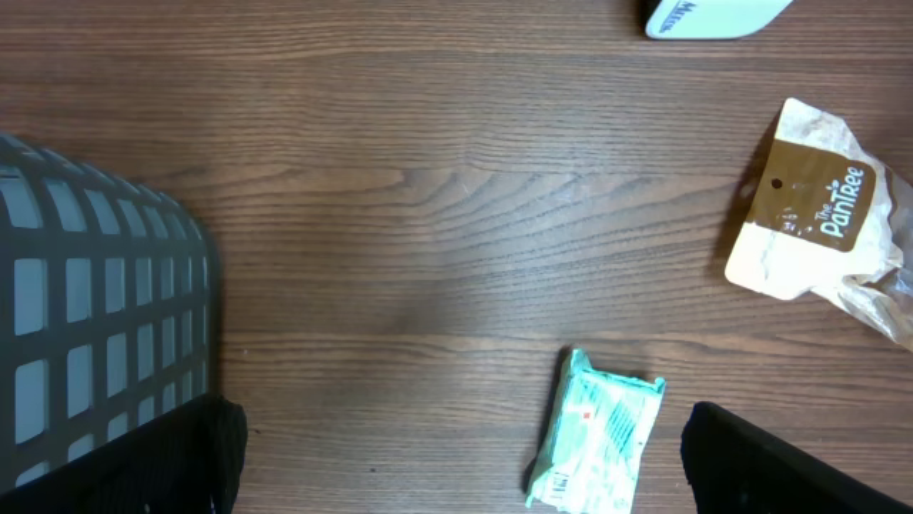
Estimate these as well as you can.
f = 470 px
Relative to the gripper, the grey slotted plastic basket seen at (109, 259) is on the left.
The axial distance from the jaws to the grey slotted plastic basket is 104 millimeters.
For alignment with the packet seen at (607, 404), the direction of travel is right.
The packet seen at (607, 404) lies ahead of the gripper tips, along the gripper axis, by 176 millimeters.
